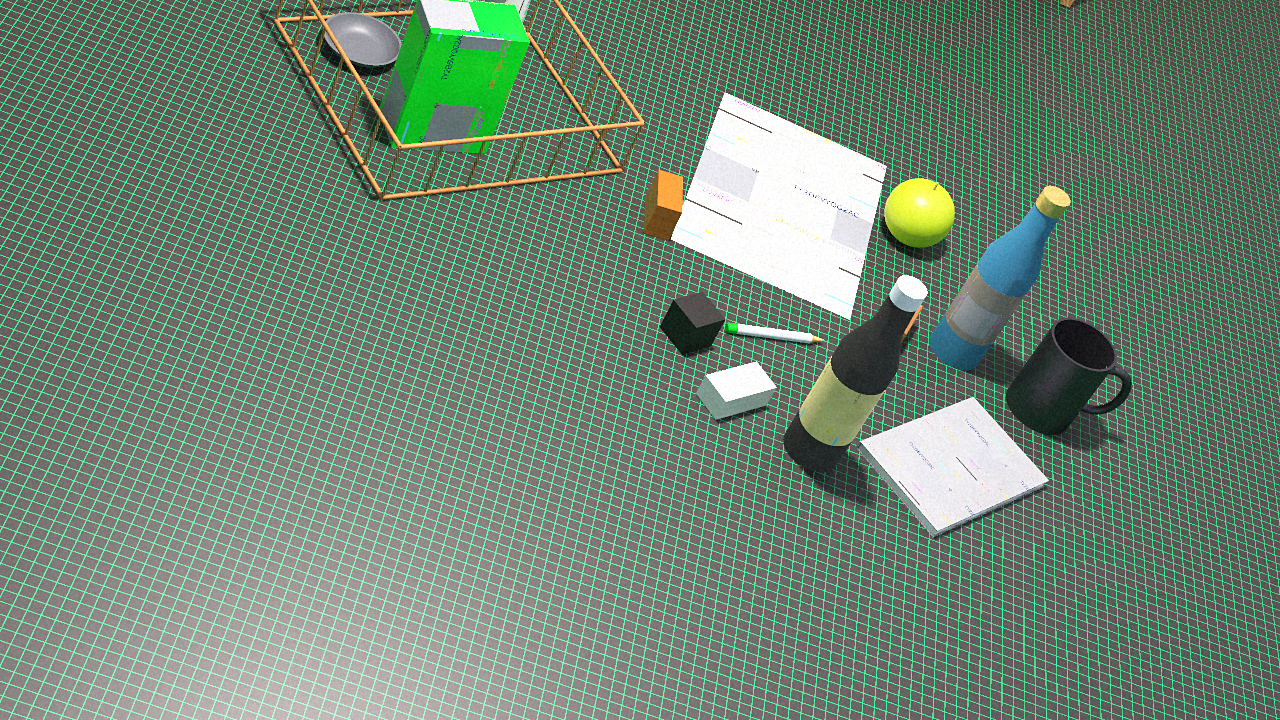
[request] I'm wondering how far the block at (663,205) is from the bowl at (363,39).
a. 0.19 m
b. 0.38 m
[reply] b.
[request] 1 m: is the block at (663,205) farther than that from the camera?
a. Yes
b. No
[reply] a.
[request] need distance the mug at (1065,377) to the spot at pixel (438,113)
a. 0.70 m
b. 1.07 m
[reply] a.
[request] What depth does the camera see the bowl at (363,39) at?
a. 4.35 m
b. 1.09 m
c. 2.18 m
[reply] c.
